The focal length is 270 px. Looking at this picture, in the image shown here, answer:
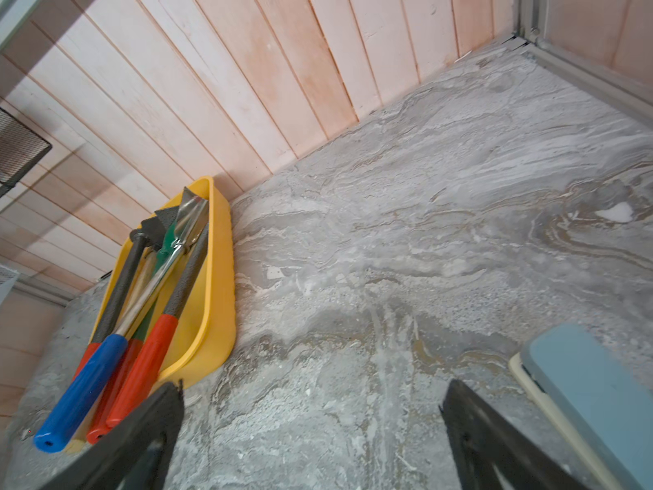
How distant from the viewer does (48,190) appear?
0.547 m

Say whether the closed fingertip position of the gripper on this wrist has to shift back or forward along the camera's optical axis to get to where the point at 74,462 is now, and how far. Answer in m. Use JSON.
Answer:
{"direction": "back", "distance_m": 0.041}

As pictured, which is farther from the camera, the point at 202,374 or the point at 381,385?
the point at 202,374

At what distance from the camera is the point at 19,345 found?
0.643 metres

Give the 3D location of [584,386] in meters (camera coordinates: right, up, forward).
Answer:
(0.143, -0.074, 0.161)

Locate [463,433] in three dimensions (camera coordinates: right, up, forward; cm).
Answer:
(4.3, -5.6, 9.0)

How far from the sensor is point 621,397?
0.505ft

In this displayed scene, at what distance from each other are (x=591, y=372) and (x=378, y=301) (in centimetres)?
17.4

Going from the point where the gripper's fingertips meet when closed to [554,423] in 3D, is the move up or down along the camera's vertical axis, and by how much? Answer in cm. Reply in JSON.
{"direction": "down", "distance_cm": 6.5}

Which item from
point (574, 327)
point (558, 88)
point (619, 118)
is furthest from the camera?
point (558, 88)

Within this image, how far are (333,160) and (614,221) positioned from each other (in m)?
0.351

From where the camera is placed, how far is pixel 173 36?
0.391m

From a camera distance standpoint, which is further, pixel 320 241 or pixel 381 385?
pixel 320 241

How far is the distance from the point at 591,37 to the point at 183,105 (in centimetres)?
59.5

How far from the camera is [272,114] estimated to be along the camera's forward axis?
490mm

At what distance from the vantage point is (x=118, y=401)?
0.270 meters

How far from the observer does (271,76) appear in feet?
1.463

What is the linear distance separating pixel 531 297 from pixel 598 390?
0.327 feet

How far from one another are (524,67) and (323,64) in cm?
28.6

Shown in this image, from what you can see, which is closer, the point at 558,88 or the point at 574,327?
the point at 574,327

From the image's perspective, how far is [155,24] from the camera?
0.378m

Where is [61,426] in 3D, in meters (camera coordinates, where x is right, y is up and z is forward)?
(-0.237, -0.152, 0.235)

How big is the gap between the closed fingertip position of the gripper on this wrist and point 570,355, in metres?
0.164

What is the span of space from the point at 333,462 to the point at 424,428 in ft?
0.287

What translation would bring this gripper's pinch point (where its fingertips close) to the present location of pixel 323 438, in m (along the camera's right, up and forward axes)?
(0.001, -0.124, 0.169)

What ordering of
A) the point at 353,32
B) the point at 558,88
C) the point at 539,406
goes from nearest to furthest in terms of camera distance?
the point at 539,406 < the point at 558,88 < the point at 353,32

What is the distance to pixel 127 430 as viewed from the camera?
0.208 feet
